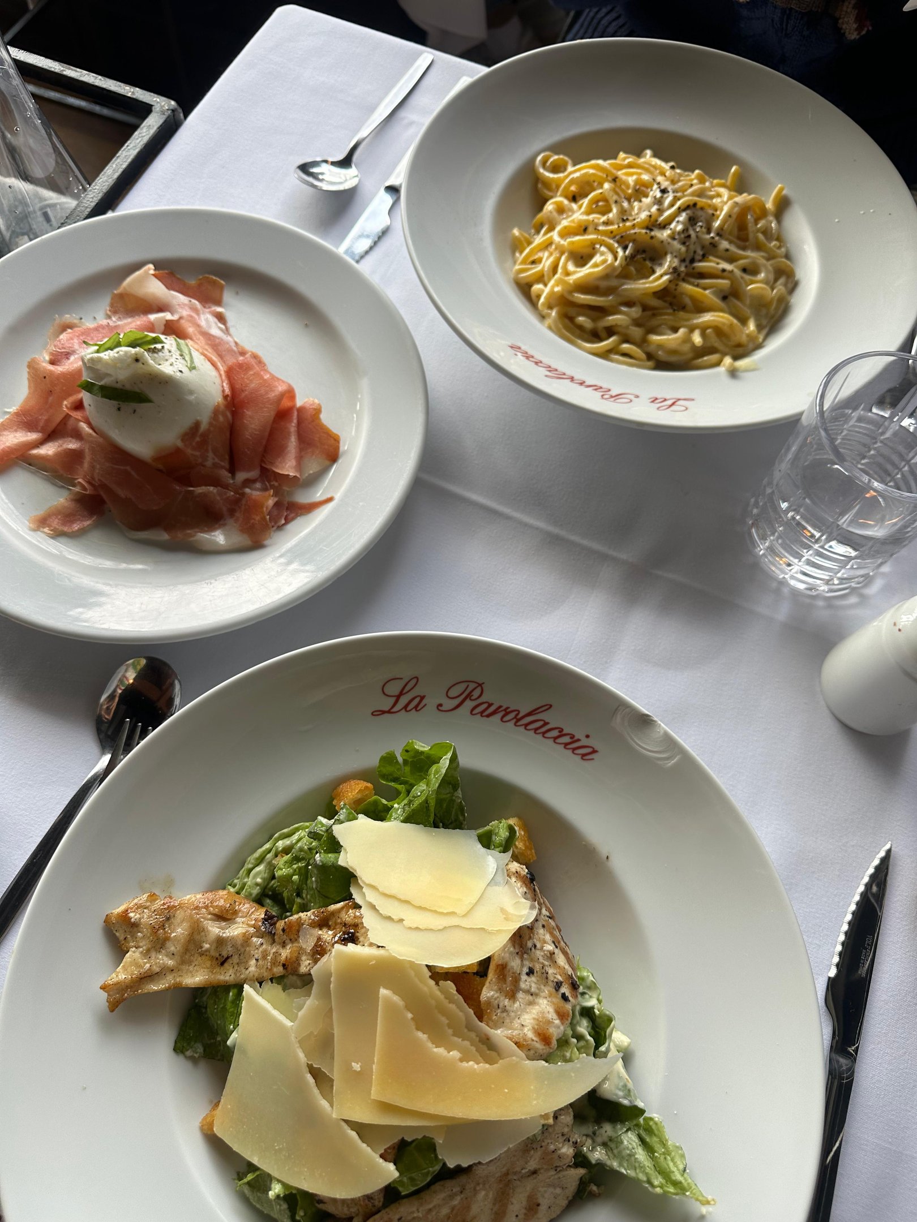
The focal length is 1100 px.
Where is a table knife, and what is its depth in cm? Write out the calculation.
Pixel: (381, 204)
Edges: (350, 258), (462, 77)
Size in the image = sqrt((462 - 350)**2 + (258 - 77)**2) = 213 px
Physical size ~ 13.0 cm
Depth = focal length * physical size / size in the image = 1100 * 13.0 / 213 = 67.1 cm
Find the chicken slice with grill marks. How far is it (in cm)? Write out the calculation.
Pixel: (218, 942)
Edges: (123, 950), (364, 930)
Size in the image = sqrt((364 - 123)**2 + (950 - 930)**2) = 242 px
Physical size ~ 9.6 cm
Depth = focal length * physical size / size in the image = 1100 * 9.6 / 242 = 43.6 cm
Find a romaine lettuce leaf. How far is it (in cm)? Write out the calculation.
Pixel: (639, 1156)
Edges: (577, 1127), (714, 1201)
Size in the image = sqrt((714 - 577)**2 + (1201 - 1127)**2) = 156 px
Physical size ~ 5.9 cm
Depth = focal length * physical size / size in the image = 1100 * 5.9 / 156 = 41.6 cm
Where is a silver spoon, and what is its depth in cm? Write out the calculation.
Pixel: (345, 164)
Edges: (317, 187), (432, 56)
Size in the image = sqrt((432 - 317)**2 + (187 - 56)**2) = 174 px
Physical size ~ 10.8 cm
Depth = focal length * physical size / size in the image = 1100 * 10.8 / 174 = 68.3 cm
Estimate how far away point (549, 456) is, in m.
0.60
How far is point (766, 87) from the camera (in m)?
0.66
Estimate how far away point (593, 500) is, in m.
0.58
